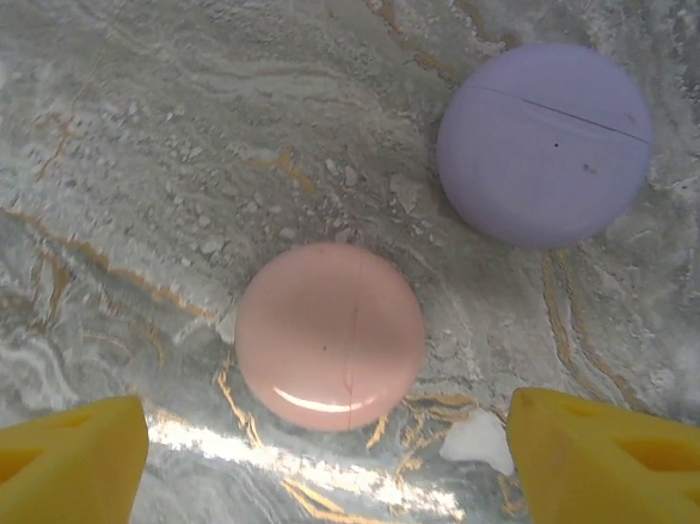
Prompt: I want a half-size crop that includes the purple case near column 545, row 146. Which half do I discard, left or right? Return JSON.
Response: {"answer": "left"}

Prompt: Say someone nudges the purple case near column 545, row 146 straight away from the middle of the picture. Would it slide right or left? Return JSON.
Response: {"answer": "right"}

